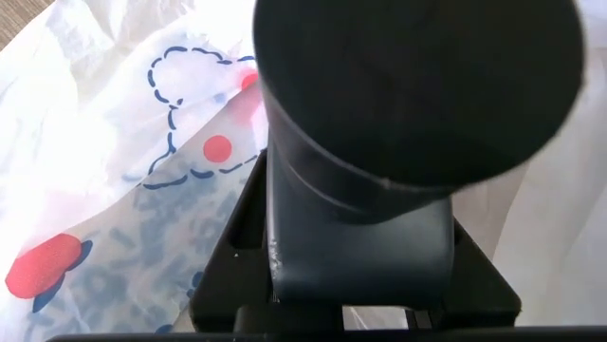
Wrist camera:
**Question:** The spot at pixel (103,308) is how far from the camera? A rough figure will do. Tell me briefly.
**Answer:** The depth of the spot at pixel (103,308) is 0.13 metres.

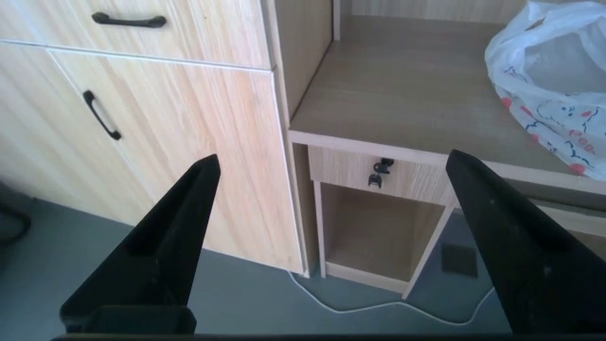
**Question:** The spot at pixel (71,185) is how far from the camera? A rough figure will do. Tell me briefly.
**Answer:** The depth of the spot at pixel (71,185) is 0.93 metres.

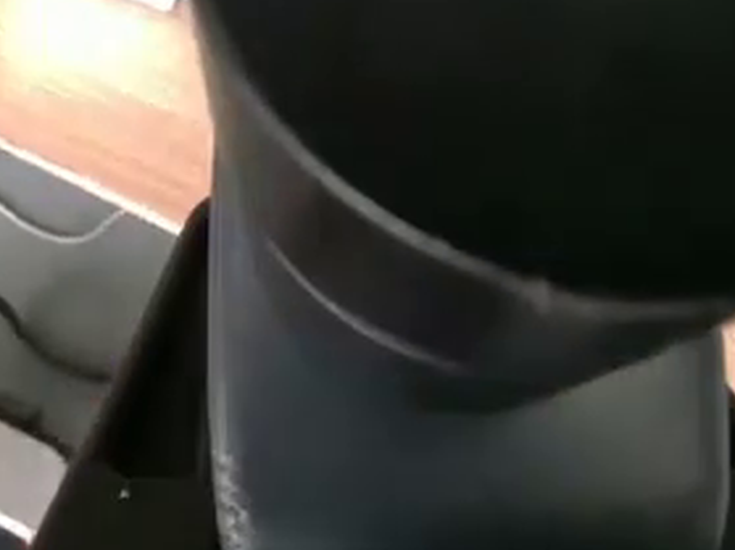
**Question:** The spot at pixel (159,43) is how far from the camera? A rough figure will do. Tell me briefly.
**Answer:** The depth of the spot at pixel (159,43) is 0.48 metres.

